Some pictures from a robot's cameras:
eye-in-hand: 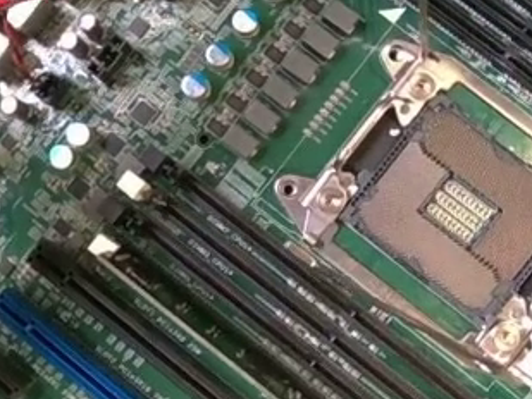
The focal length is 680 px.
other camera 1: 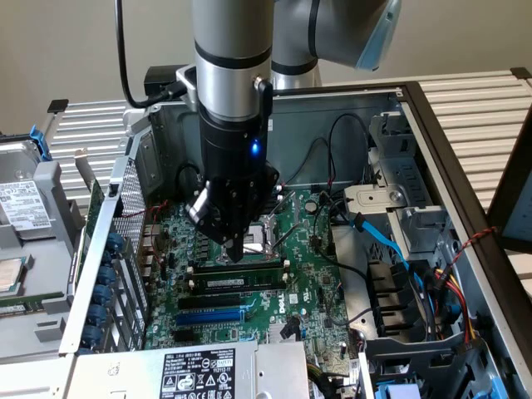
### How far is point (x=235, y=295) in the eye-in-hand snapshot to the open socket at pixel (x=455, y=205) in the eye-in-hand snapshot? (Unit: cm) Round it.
About 8 cm.

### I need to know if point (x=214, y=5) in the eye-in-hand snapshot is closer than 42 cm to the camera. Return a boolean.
True

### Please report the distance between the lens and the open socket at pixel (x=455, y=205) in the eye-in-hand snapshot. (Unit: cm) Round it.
22 cm or so.

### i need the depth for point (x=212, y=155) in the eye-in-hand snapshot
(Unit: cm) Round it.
I'd estimate 22 cm.

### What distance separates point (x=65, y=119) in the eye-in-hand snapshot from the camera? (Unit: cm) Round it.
The depth is 22 cm.

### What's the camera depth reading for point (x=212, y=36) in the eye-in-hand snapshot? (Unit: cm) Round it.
About 22 cm from the camera.

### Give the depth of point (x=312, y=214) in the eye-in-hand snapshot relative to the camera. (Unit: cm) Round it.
I'd estimate 22 cm.

